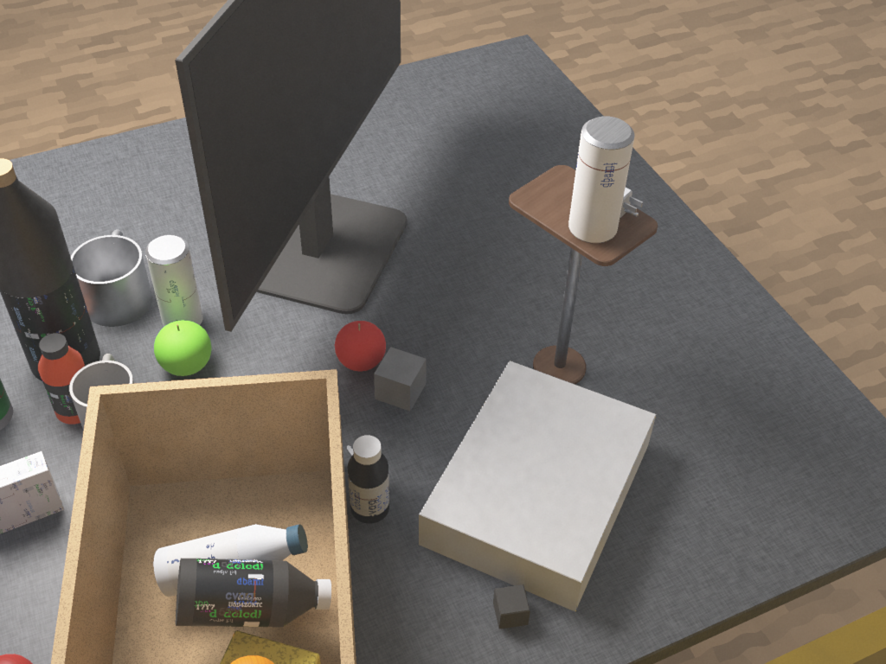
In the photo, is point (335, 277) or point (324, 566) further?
point (335, 277)

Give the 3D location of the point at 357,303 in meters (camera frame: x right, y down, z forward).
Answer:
(-0.115, -0.039, 1.465)

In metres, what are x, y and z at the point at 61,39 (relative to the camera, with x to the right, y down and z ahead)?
(-1.099, -0.844, 3.137)

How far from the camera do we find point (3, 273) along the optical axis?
123.3 cm

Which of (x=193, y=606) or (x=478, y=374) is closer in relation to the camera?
(x=193, y=606)

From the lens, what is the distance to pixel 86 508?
1051mm

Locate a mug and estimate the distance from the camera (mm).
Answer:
(109, 265), 1478 mm

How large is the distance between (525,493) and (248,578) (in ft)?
1.044

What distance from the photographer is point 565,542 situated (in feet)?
3.794

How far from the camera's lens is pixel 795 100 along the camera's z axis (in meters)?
3.004

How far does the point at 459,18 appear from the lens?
3.257 meters

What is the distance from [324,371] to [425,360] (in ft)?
0.674

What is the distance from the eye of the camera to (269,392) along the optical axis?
117.2cm

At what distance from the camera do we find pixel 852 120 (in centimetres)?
294.6

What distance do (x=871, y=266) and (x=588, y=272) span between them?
130.2 centimetres

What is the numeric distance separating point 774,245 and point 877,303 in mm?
272

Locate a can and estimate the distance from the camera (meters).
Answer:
(174, 280), 1.358 meters

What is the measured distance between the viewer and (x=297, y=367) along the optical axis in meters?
1.398

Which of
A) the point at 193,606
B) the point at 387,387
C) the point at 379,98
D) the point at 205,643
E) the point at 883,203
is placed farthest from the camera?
the point at 883,203
